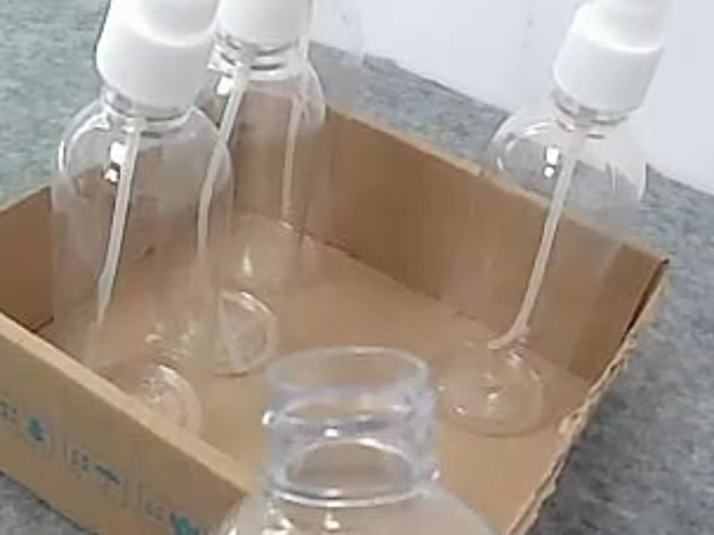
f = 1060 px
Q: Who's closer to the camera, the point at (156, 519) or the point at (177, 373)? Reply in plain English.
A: The point at (156, 519) is closest.
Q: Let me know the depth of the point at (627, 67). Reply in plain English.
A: I'd say 26.9 centimeters.
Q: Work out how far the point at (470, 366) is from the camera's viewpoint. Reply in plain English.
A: About 33.8 centimeters.
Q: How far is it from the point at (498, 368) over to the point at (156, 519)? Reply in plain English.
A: Around 12.3 centimeters, point to point.
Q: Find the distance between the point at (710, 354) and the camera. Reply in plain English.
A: Roughly 35.8 centimeters from the viewpoint.
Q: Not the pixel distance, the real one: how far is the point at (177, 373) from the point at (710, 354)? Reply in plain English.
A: The distance is about 17.8 centimeters.
